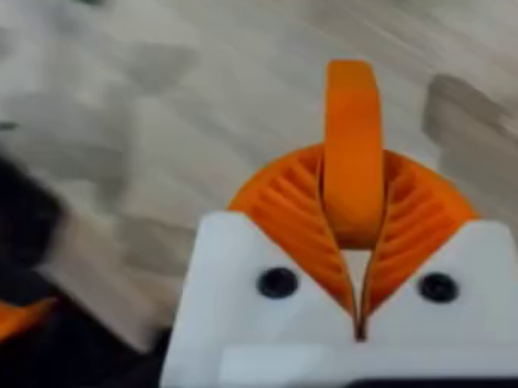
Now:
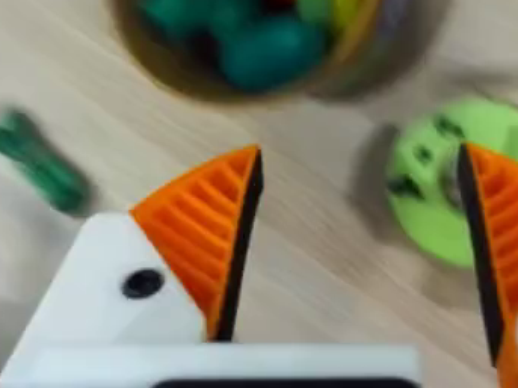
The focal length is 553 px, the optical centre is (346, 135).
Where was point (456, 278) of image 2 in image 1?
[411, 9]
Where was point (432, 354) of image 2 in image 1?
[393, 79]
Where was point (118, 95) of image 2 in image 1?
out of view
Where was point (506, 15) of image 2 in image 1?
out of view
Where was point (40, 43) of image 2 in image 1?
out of view
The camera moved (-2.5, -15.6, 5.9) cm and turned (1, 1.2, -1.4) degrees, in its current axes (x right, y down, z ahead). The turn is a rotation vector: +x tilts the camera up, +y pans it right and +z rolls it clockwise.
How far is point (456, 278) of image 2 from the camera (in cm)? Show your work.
In image 1: (411, 9)
Lens distortion: small
Corrected for the turn = (411, 9) rotated by (-1, -1.2, 1.4) degrees = (402, 21)
Parallax in y = 21 − 278 = -257 px
Pixels from centre = 21 − 135 = -114 px
Depth = (focal length × move down − pixels from centre × move ahead) ÷ parallax = (553 × (-15.6) − (-114) × 5.9) ÷ (-257) = (-8626.8 − (-672.6)) ÷ (-257) = -7954.2 ÷ (-257) = 31.0 cm
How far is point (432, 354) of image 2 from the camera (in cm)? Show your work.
In image 1: (393, 79)
Lens distortion: small
Corrected for the turn = (393, 79) rotated by (-1, -1.2, 1.4) degrees = (383, 90)
Parallax in y = 90 − 354 = -264 px
Pixels from centre = 90 − 135 = -45 px
Depth = (focal length × move down − pixels from centre × move ahead) ÷ parallax = (553 × (-15.6) − (-45) × 5.9) ÷ (-264) = (-8626.8 − (-265.5)) ÷ (-264) = -8361.3 ÷ (-264) = 31.7 cm
